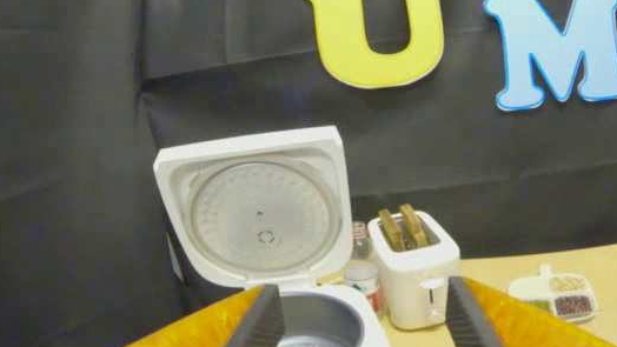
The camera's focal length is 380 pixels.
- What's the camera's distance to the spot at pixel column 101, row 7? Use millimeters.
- 889 mm
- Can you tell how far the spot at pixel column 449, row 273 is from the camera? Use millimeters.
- 591 mm
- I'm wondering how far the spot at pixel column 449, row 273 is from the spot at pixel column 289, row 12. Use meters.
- 0.804 m
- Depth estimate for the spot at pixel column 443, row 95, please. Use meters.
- 0.833 m
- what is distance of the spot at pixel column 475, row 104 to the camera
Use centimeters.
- 81.5 cm
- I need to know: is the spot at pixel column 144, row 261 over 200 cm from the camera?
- no
